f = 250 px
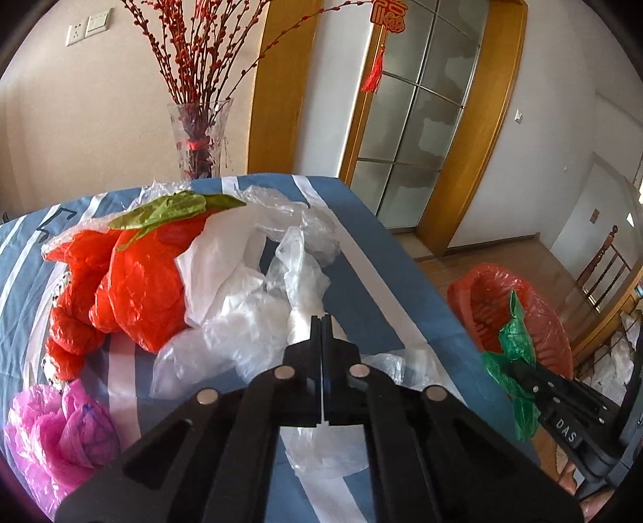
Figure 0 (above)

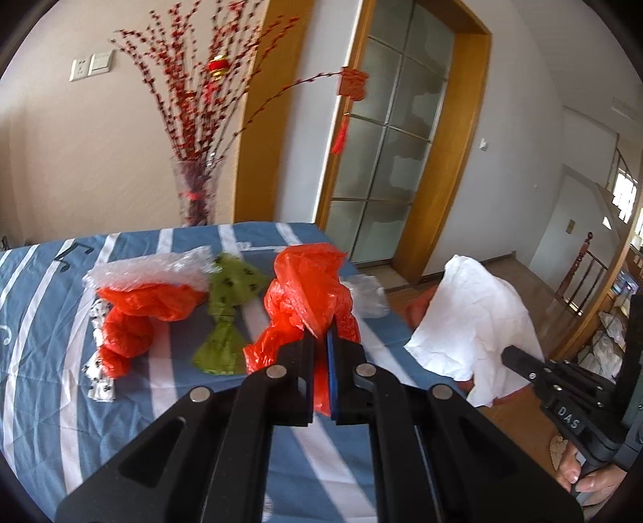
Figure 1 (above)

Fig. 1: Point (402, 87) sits 116.8 cm from the camera.
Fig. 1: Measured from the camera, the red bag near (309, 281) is 12.4 cm away.
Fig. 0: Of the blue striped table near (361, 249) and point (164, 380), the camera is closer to point (164, 380).
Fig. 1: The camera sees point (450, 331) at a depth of 22.2 cm.
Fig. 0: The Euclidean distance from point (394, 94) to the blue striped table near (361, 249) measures 118.0 cm.
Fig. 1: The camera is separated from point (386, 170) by 149.7 cm.
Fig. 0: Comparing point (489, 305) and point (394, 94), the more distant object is point (394, 94).
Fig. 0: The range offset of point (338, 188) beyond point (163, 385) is 32.5 cm.
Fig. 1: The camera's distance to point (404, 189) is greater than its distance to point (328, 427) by 145.5 cm.
